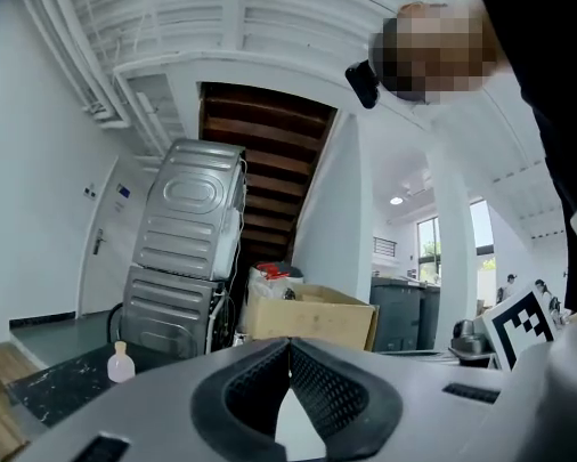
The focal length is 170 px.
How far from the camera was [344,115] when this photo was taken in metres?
1.504

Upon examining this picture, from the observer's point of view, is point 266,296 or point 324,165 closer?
point 266,296

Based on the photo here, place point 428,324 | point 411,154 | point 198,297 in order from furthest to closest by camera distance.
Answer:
1. point 411,154
2. point 428,324
3. point 198,297

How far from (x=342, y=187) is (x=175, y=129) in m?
2.200

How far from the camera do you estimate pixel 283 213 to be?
2.202 metres

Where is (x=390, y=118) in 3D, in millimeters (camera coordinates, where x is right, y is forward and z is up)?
(869, 1256, 1002)

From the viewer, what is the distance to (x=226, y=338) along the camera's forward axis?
106.7 centimetres

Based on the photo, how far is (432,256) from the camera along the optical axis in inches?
169.62

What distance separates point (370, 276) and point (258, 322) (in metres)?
0.706

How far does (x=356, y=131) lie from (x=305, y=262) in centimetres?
142.8

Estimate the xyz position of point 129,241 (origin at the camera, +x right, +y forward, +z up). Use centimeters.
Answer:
(-252.3, 217.2, -9.1)

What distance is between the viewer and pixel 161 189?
0.861 meters

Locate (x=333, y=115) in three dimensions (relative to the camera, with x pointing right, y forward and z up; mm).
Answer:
(413, 1462, 1087)

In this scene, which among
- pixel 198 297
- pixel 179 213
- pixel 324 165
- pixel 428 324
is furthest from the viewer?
pixel 324 165

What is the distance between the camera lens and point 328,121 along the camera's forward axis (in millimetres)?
1508

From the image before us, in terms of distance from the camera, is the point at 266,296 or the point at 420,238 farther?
the point at 420,238

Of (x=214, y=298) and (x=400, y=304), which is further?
(x=400, y=304)

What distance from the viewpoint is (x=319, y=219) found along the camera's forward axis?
5.842 feet

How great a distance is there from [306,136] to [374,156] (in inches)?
53.09

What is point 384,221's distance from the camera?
4.608 m

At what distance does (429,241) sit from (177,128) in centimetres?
658.9

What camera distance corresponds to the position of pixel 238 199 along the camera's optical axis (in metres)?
1.185

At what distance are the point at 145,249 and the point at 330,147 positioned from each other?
1.805 m
